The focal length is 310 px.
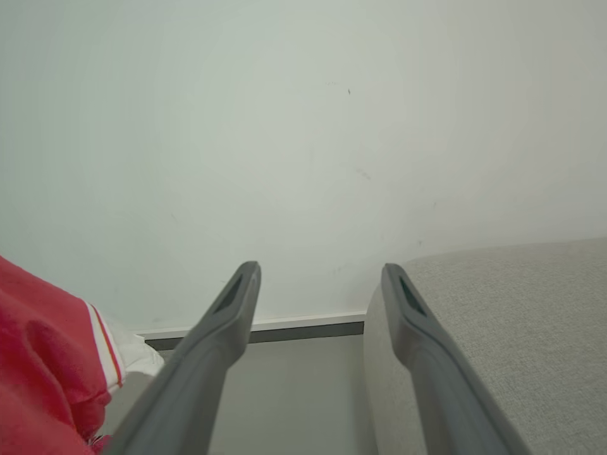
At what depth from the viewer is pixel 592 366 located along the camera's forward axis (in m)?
0.226

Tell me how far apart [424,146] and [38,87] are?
2.593 feet

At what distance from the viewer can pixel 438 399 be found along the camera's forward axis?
6.1 centimetres

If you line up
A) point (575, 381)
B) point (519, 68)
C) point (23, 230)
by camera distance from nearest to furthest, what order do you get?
point (575, 381) → point (519, 68) → point (23, 230)

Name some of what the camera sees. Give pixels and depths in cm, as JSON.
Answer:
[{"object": "seat", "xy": [552, 328], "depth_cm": 27.2}]

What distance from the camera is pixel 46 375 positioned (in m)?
0.239

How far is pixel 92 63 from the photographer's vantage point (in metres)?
0.627

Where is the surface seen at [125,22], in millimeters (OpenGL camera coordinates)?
(-328, 377, -602)

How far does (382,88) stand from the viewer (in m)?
0.614

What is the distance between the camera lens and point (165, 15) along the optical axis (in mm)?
595

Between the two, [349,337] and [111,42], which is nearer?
[111,42]

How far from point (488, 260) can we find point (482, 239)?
340 mm

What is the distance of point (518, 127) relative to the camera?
62.1 cm

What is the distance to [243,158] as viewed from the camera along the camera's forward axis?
26.57 inches

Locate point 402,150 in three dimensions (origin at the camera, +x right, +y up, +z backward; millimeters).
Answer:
(208, 162, -652)

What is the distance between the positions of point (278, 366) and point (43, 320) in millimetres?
590

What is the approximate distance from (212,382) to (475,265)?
16.91 inches

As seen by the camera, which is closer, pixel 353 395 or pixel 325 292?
pixel 353 395
